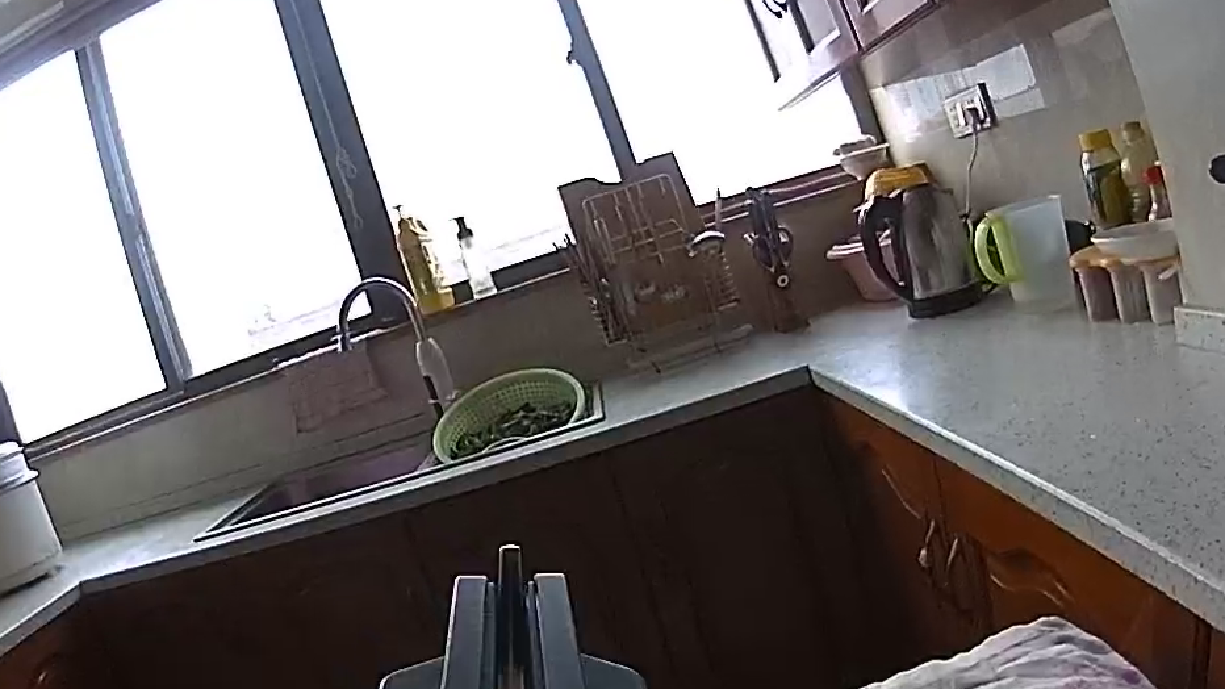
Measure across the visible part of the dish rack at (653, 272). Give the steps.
Actual span ≈ 30.3 cm
Edge pixels: (585, 286), (726, 239)
Apparent span = √((726 - 585)² + (286 - 239)²) = 149 px
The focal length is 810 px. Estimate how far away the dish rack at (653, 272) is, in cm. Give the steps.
Depth = focal length × actual span / apparent span = 810 × 30.3 / 149 = 164.7 cm
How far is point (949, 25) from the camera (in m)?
1.080
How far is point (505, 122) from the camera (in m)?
1.977
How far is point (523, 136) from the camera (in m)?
1.975
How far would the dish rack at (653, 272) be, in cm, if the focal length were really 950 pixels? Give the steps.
Depth = focal length × actual span / apparent span = 950 × 30.3 / 149 = 193.2 cm
